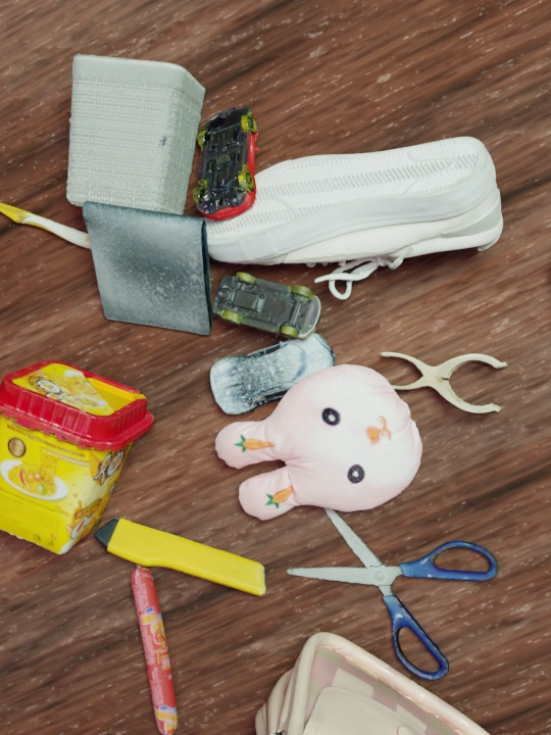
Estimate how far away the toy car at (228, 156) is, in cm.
75.7
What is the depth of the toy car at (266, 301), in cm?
75.6
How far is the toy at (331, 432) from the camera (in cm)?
74.6
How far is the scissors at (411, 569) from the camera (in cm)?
75.9
